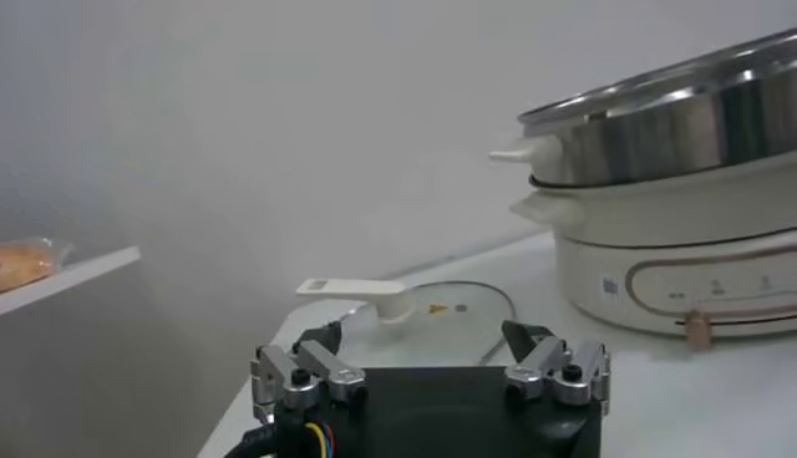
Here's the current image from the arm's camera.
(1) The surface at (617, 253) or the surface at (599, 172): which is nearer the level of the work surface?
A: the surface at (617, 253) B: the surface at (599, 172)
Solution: A
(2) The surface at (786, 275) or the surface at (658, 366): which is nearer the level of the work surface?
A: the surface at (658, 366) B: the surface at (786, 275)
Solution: A
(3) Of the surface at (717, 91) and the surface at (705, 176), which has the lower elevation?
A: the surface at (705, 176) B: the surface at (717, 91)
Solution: A
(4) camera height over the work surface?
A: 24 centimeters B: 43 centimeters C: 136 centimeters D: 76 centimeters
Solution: A
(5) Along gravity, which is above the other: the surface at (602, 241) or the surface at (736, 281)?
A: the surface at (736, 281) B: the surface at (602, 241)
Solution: B
